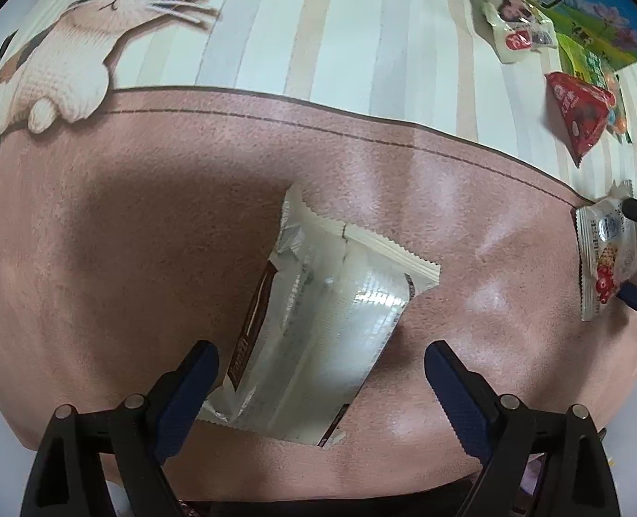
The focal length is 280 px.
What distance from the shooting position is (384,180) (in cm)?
11.5

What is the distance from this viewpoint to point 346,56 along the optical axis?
10.6 cm

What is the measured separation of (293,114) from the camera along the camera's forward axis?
0.349 feet

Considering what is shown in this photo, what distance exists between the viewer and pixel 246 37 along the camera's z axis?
0.10 m

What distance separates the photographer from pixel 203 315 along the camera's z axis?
11.7 cm

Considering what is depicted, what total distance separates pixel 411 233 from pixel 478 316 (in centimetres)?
5.8

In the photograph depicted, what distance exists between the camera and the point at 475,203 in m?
0.12

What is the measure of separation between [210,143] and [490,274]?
144 millimetres

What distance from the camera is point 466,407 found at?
6.9 cm

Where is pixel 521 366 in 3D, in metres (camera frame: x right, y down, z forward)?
(0.124, 0.065, 0.132)

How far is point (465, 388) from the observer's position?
73 mm

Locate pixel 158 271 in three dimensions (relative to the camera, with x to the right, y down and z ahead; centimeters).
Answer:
(-7.1, 0.6, 11.2)

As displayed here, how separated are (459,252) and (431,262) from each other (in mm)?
18

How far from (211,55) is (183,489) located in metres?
0.27

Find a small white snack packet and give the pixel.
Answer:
(515, 25)
